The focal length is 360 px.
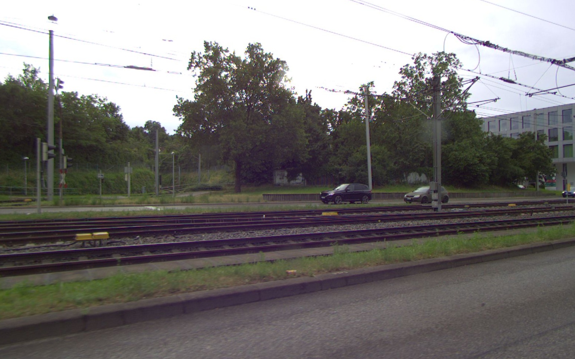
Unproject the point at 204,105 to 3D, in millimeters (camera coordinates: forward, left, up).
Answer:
(42979, 10000, 8516)

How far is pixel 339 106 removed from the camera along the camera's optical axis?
6164 cm

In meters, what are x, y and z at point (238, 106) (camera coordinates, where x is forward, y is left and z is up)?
(44.31, 6.05, 8.63)

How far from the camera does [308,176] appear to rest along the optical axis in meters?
44.6

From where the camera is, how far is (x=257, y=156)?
134 feet

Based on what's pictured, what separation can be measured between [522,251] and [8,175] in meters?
48.9

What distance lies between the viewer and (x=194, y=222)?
12857 mm

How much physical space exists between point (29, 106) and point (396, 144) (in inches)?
1815

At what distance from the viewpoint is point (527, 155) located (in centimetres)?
5064

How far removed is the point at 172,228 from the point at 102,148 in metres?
54.7

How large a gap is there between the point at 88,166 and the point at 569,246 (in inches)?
2336

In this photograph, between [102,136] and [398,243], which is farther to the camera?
[102,136]

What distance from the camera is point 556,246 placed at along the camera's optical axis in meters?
9.00

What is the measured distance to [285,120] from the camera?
118ft

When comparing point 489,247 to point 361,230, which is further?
point 361,230

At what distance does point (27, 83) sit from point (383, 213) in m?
49.3

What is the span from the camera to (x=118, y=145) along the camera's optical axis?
63174mm

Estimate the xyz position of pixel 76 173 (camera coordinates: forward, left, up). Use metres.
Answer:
(48.76, 29.39, 0.84)

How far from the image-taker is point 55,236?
912cm

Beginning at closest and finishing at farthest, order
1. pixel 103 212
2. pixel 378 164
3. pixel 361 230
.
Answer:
pixel 361 230
pixel 103 212
pixel 378 164

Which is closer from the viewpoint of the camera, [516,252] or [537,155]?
[516,252]

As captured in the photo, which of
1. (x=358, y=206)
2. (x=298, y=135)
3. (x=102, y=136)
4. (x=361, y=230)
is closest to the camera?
(x=361, y=230)

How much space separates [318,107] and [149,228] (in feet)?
178
